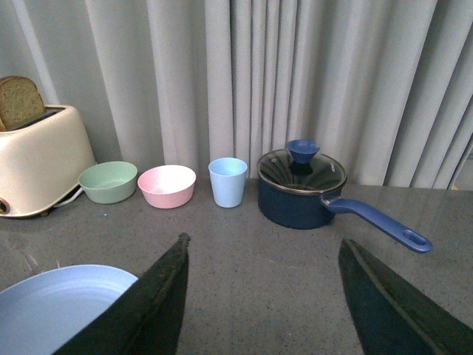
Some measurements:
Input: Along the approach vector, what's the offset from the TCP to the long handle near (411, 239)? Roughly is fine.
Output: 21 centimetres
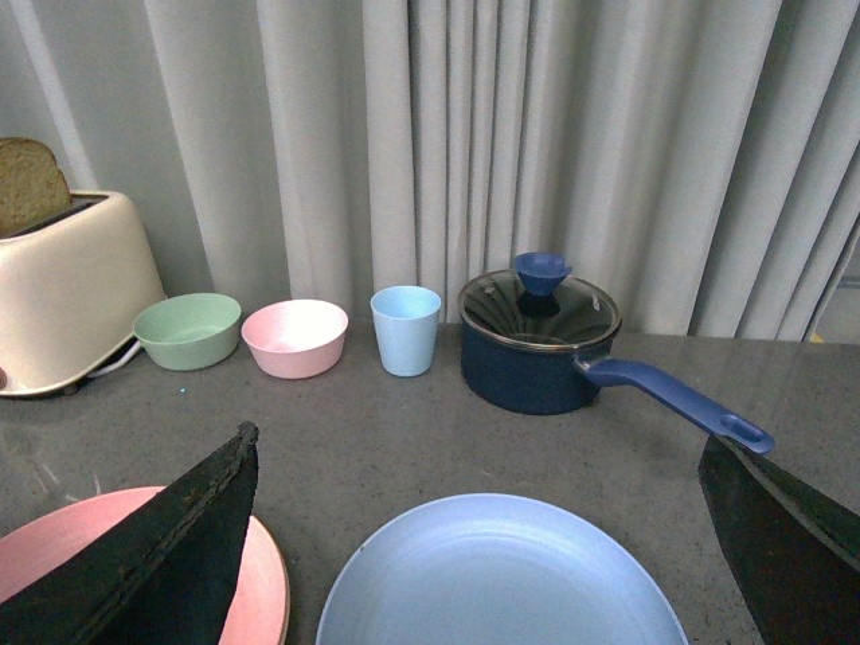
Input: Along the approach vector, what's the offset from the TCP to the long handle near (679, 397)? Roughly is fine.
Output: 26 centimetres
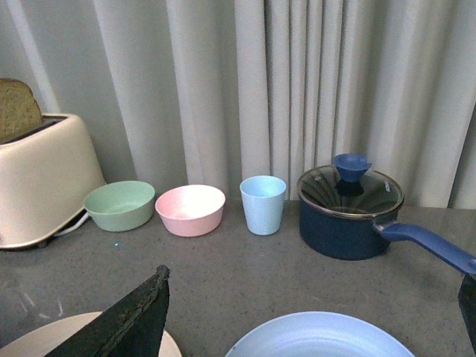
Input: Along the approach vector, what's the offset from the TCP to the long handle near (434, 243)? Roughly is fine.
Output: 27 centimetres
